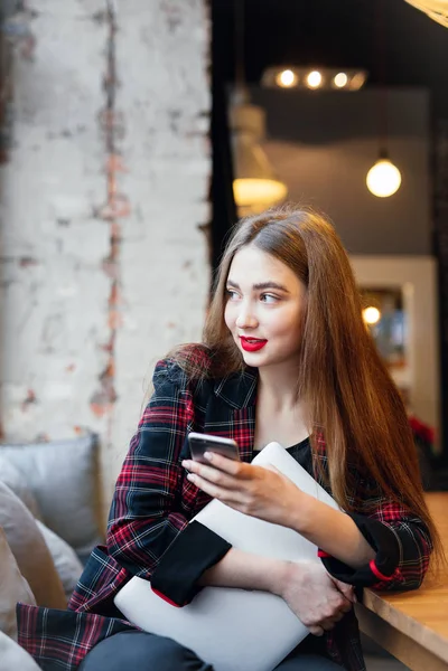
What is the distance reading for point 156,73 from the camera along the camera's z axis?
11.3 ft

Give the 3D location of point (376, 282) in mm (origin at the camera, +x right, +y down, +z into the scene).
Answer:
(991, -345, 5754)

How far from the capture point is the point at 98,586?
1581 millimetres

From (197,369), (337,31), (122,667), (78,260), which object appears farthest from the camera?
(337,31)

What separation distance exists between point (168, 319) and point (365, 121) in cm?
308

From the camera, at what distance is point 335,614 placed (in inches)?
57.1

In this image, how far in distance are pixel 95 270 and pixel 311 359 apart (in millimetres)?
1936

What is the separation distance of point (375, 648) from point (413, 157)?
3752 mm

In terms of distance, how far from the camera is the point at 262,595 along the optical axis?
1468 millimetres

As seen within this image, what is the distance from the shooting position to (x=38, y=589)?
2.01 meters

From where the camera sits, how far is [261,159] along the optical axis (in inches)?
222

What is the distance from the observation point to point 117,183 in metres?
3.42

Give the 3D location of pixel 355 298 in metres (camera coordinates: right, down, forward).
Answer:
(0.24, -0.07, 1.65)

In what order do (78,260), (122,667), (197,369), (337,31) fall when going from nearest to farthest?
(122,667), (197,369), (78,260), (337,31)

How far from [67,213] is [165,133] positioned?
49 centimetres

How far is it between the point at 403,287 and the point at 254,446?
14.1 ft

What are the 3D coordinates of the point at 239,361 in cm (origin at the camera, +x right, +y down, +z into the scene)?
(3, 5, 174)

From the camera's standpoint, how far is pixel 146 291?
3.41 m

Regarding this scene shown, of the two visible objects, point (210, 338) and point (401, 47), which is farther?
point (401, 47)

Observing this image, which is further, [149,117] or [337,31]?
[337,31]

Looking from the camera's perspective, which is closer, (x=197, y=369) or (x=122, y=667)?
(x=122, y=667)

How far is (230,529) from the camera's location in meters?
1.49

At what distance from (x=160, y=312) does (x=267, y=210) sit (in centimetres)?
168
